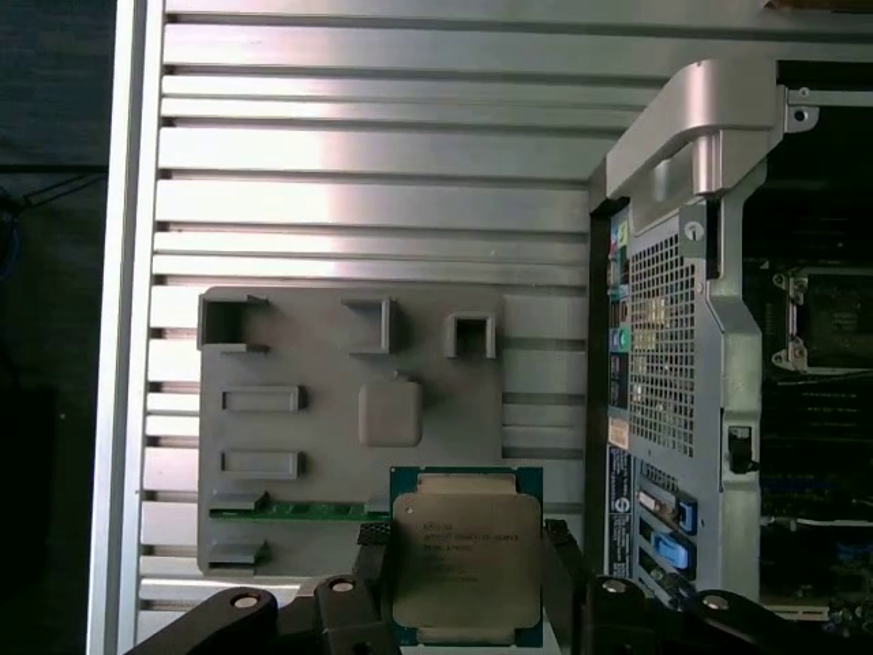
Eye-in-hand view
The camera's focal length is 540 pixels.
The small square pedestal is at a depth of 9.9 in.
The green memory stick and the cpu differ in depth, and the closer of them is the cpu.
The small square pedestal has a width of 1.1 in.
